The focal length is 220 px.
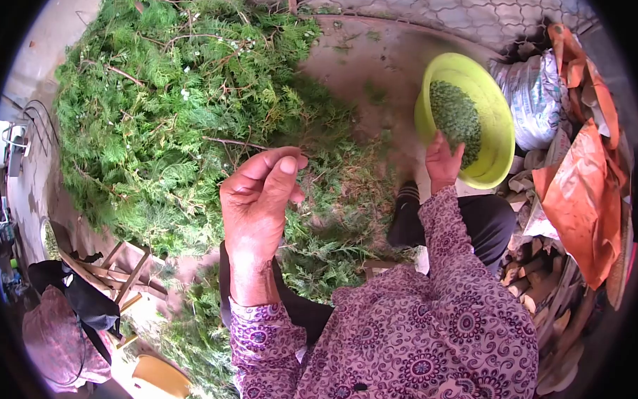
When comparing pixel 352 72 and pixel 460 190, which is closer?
pixel 352 72

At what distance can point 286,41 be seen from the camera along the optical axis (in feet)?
1.913

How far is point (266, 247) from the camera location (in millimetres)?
178

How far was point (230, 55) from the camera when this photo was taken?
1.618 ft

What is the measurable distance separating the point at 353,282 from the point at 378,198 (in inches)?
11.59

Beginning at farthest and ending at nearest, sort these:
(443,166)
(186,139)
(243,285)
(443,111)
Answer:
(443,111) > (186,139) > (443,166) > (243,285)

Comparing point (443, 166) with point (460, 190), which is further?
point (460, 190)

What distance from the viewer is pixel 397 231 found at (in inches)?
25.88

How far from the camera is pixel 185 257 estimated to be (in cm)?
67.9

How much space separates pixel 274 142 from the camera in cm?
62.7

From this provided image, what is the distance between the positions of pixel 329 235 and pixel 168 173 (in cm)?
52.6

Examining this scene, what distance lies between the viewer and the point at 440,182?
0.427 metres

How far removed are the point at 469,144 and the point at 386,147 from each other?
37.0 centimetres

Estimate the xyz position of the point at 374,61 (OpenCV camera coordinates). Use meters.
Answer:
(0.204, -0.504, 0.658)

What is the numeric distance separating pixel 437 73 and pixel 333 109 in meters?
0.426

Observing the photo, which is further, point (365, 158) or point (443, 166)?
point (365, 158)

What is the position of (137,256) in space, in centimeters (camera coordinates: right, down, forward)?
(-75.7, 24.6, 64.7)

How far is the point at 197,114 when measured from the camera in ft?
1.604

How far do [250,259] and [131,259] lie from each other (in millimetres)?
914

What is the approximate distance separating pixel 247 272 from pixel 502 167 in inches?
33.70

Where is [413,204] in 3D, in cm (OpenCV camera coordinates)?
(29.5, 1.7, 63.2)

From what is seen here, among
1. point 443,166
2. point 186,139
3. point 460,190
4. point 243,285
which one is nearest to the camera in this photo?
point 243,285

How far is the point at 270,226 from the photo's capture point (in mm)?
173
